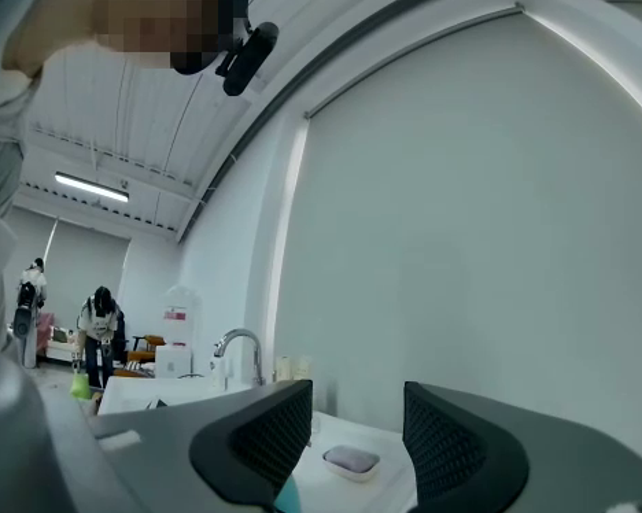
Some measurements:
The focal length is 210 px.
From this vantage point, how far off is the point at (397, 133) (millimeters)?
roughly 757 millimeters

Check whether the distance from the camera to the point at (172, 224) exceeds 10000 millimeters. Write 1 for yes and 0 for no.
0

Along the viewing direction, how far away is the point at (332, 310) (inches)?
roughly 27.8 inches

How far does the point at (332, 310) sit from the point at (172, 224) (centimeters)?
roughly 475.7 centimeters

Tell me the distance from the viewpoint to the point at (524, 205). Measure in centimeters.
roughly 35.2 centimeters

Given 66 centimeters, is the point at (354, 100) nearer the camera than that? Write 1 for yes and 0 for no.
0

